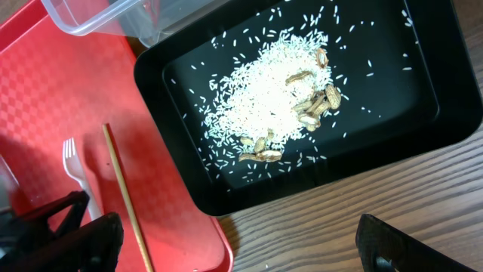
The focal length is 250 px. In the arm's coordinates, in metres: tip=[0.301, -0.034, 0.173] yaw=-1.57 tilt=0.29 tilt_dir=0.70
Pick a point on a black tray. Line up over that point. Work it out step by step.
Black tray: at (421, 100)
Where the gripper would land: (271, 133)
Offset right in the image ≈ 0.142 m
Offset up in the image ≈ 0.039 m
Image right, in the arm's axes = (cos(yaw), sin(yaw)) = (cos(-1.57), sin(-1.57)) = (0.001, -1.000)
Image up, in the arm's axes = (-sin(yaw), cos(yaw)) = (1.000, 0.001)
Move = offset right * image right + offset up * image up = 0.142 * (0.001, -1.000) + 0.039 * (1.000, 0.001) = (0.039, -0.142) m
Goal = tip + move = (0.301, -0.034) + (0.039, -0.142) = (0.340, -0.176) m
Distance to move = sqrt(0.039^2 + (-0.142)^2) = 0.147 m
Lined up before the move (within 0.02 m)? 0.147 >= 0.02, so no
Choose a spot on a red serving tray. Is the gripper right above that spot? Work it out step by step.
Red serving tray: at (69, 91)
Where the gripper would land: (271, 133)
Offset right in the image ≈ -0.260 m
Offset up in the image ≈ 0.043 m
Image right, in the arm's axes = (cos(yaw), sin(yaw)) = (cos(-1.57), sin(-1.57)) = (0.001, -1.000)
Image up, in the arm's axes = (-sin(yaw), cos(yaw)) = (1.000, 0.001)
Move = offset right * image right + offset up * image up = -0.260 * (0.001, -1.000) + 0.043 * (1.000, 0.001) = (0.043, 0.260) m
Goal = tip + move = (0.301, -0.034) + (0.043, 0.260) = (0.344, 0.226) m
Distance to move = sqrt(0.043^2 + 0.260^2) = 0.264 m
Lined up (within 0.02 m)? 0.264 >= 0.02, so no
